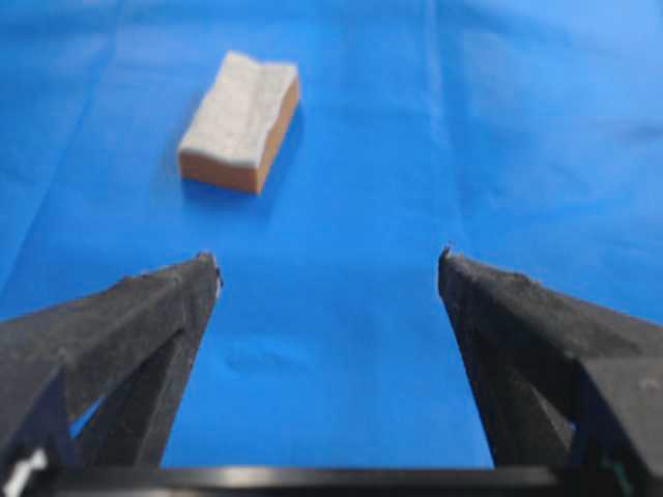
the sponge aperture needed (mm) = 60
